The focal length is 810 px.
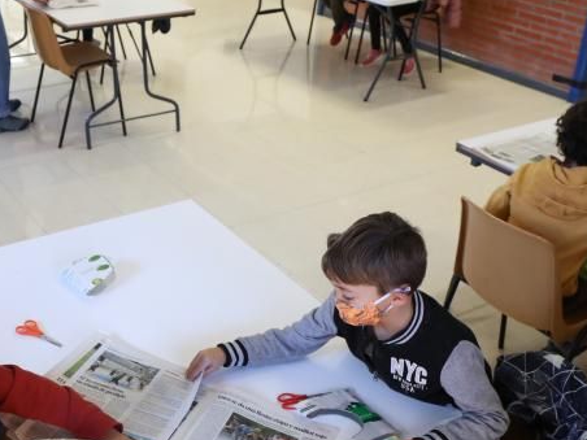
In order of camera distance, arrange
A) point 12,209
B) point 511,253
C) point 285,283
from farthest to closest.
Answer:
point 12,209, point 511,253, point 285,283

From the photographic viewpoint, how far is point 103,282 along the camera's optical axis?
1978 mm

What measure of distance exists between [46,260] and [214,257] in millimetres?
451

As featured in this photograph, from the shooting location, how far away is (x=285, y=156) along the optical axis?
15.5 feet

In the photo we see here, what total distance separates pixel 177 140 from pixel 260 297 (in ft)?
9.63

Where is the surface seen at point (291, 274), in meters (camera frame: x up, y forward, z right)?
(-0.24, 3.55, -0.02)

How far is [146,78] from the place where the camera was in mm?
5520

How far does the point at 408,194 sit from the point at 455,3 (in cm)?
270

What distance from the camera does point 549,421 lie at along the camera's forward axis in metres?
1.70

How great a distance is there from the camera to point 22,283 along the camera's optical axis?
197 cm

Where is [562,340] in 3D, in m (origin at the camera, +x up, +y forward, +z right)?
(-0.37, 2.61, 0.80)

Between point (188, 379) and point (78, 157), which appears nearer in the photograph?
point (188, 379)

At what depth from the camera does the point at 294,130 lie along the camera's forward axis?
16.7 ft

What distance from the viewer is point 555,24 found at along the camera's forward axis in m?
5.88

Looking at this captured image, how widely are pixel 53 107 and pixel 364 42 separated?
9.54 ft

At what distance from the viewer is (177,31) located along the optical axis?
6.95 metres

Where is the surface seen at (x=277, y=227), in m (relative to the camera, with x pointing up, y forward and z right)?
(-0.04, 3.93, -0.09)

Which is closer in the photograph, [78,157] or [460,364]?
[460,364]

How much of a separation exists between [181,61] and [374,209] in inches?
108

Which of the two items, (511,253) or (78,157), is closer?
(511,253)

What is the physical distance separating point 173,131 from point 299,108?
95cm

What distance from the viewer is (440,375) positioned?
168 cm

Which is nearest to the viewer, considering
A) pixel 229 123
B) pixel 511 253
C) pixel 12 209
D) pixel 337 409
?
pixel 337 409
